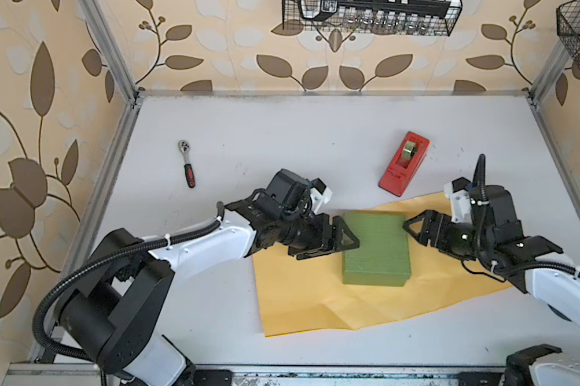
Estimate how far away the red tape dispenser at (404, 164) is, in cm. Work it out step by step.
Endpoints: (389, 194), (419, 134)
Real size ≈ 16.7 cm
Size in pixels = √((419 - 389)² + (194 - 134)²) = 67 px
Focal length ≈ 430 px
Distance = focal length × real size / size in pixels = 430 × 16.7 / 67 = 107.2 cm
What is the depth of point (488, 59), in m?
1.17
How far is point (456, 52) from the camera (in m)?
1.15
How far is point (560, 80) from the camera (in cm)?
117.8
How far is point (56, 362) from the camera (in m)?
0.80
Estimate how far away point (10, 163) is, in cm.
78.2
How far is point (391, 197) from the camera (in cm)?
101.7
